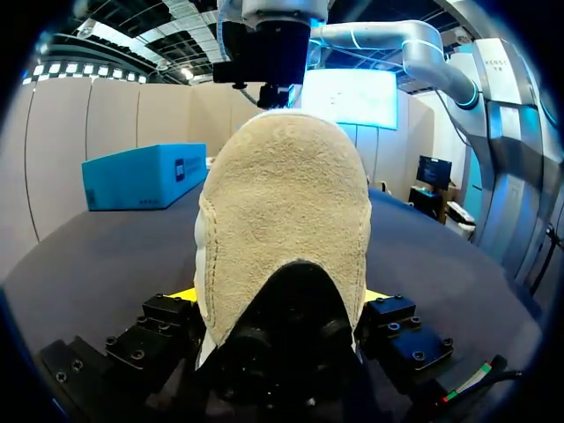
<question>Depth estimate for point <428, 198>, please. (Unit: feet)</question>
<answer>5.8</answer>
<question>which is deeper point <440, 200> or point <289, 245></question>
<answer>point <440, 200></answer>
<question>Is the separation between point <189, 303> and the camera under 0.1 feet? Answer yes or no.</question>
<answer>No.</answer>
<question>Point <348, 93> — depth in feet?</question>
<answer>5.0</answer>
<question>Now determine: point <158, 141> or point <401, 242>, which is farther from the camera?</question>
<answer>point <158, 141></answer>
<question>Based on this photo, what's the distance between point <289, 245> and point <440, 200> in feet?</question>
<answer>8.8</answer>
